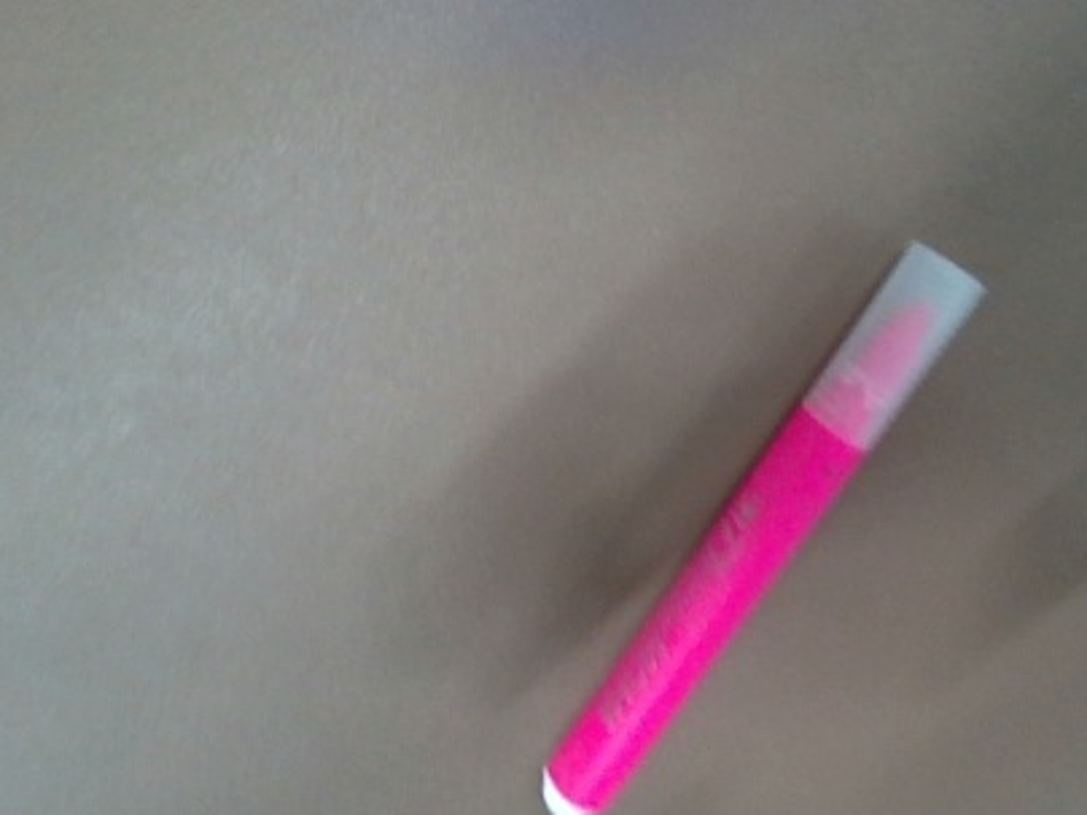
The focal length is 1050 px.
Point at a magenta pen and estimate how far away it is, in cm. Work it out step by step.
Location: (926, 294)
Opposite edges: (719, 516), (785, 563)
Size in the image = sqrt((785 - 719)^2 + (563 - 516)^2) = 81 px
Real size ≈ 1.6 cm
Distance = focal length * real size / size in the image = 1050 * 1.6 / 81 = 20.7 cm
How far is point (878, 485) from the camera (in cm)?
20.2
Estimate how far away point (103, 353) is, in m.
0.188
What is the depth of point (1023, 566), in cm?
20.8
